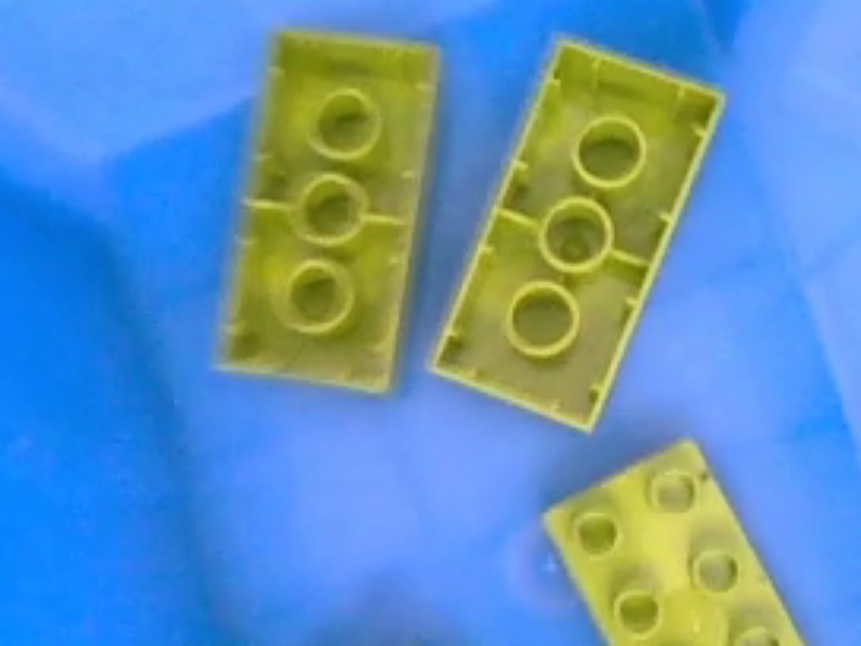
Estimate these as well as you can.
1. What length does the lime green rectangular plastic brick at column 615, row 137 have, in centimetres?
6.4 cm
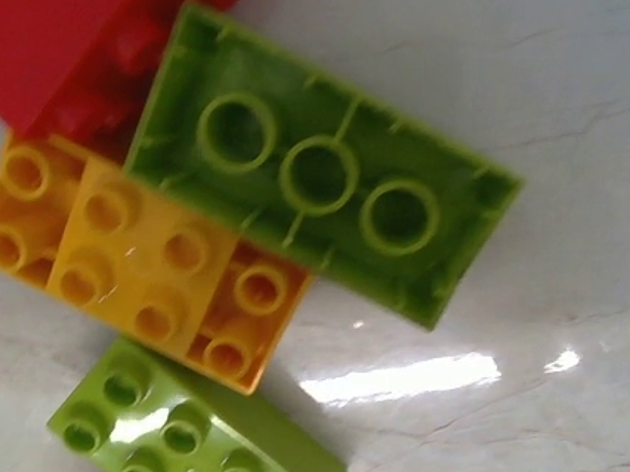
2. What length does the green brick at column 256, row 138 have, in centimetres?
6.2 cm
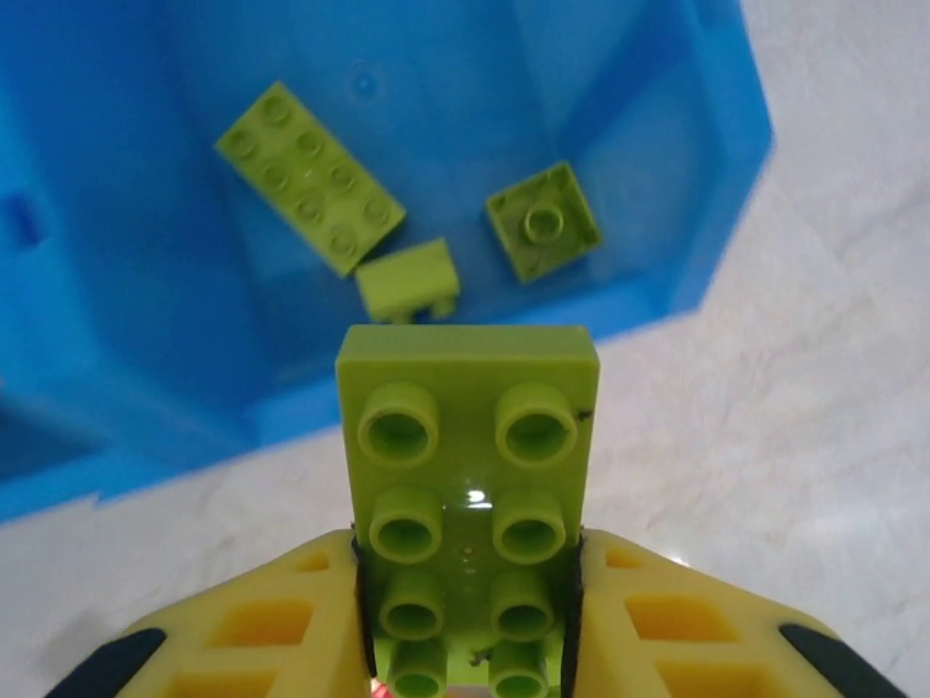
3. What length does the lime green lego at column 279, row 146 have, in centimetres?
6.3 cm
